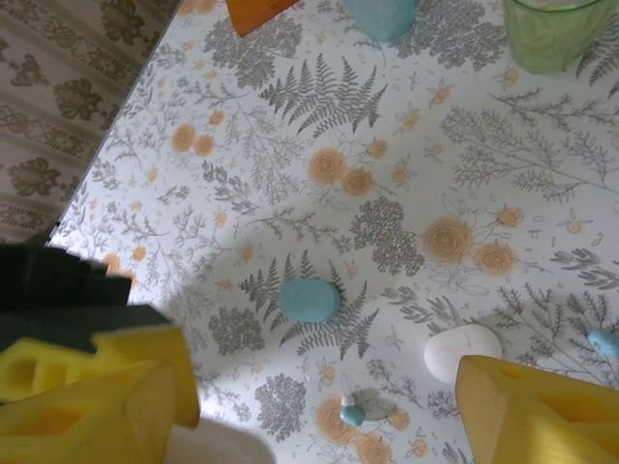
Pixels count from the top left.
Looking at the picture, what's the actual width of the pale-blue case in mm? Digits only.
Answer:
42
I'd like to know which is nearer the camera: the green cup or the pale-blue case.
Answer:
green cup
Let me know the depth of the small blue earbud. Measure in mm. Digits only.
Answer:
332
